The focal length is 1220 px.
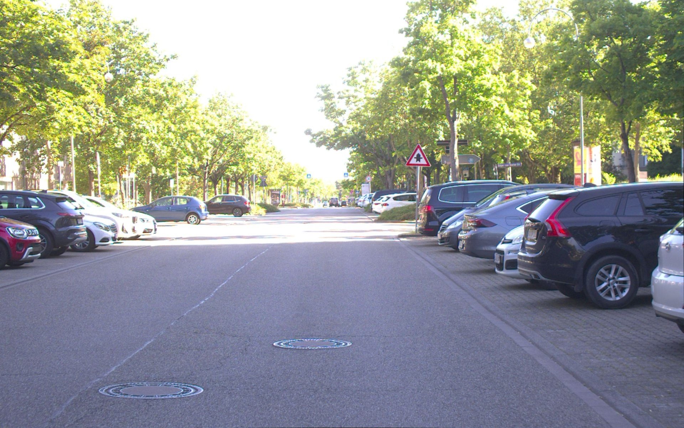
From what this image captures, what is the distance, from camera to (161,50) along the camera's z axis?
6003 cm

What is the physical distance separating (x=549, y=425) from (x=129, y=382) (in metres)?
3.49

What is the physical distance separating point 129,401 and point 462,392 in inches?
99.5

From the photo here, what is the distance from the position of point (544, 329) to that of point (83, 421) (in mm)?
6609

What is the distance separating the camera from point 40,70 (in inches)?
1425

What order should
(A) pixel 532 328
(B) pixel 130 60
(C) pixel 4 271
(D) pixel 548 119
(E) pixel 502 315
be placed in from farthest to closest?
1. (D) pixel 548 119
2. (B) pixel 130 60
3. (C) pixel 4 271
4. (E) pixel 502 315
5. (A) pixel 532 328

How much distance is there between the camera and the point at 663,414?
838cm

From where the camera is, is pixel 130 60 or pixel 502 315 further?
pixel 130 60

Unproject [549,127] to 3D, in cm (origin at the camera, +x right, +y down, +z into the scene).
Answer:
(1106, -430, 6424)

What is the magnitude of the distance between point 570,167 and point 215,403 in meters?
71.4

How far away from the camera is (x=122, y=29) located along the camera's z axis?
63.3 meters

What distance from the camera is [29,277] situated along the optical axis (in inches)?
892

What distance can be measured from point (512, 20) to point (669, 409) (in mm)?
72151

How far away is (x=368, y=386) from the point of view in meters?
9.62

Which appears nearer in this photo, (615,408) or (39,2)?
(615,408)

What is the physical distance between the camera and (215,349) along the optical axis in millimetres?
11943

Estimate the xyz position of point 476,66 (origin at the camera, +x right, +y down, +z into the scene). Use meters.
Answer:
(4.76, -4.94, 42.43)

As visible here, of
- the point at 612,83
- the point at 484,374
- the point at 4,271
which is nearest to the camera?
the point at 484,374

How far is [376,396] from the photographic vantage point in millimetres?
9138

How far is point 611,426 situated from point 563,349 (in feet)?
12.3

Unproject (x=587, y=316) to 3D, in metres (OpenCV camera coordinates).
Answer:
(2.97, 1.27, 14.59)

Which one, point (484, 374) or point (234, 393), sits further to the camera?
point (484, 374)

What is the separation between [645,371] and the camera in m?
10.2
